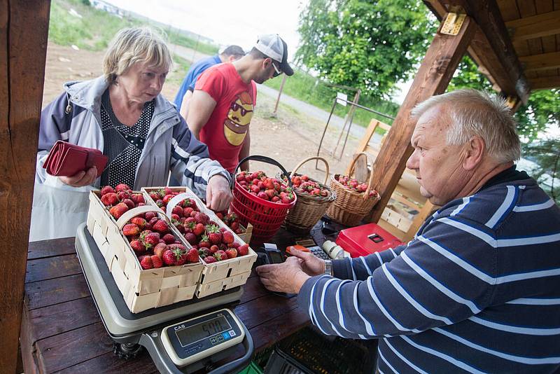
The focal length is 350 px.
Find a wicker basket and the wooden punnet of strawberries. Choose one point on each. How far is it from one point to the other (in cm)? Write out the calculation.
Wicker basket: pixel (309, 204), depth ≈ 143.7 cm
Wooden punnet of strawberries: pixel (200, 229), depth ≈ 94.2 cm
Offset across the image ≈ 33.4 cm
Depth offset = 143.7 - 94.2 = 49.5 cm
Straight-line distance = sqrt(offset across the image^2 + depth offset^2) = sqrt(33.4^2 + 49.5^2) = 59.7 cm
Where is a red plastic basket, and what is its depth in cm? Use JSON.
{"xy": [260, 206], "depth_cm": 122.3}
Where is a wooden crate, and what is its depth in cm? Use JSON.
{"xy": [129, 265], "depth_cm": 76.8}
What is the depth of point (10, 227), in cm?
72.6
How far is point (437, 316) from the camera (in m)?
0.80
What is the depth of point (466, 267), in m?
0.77
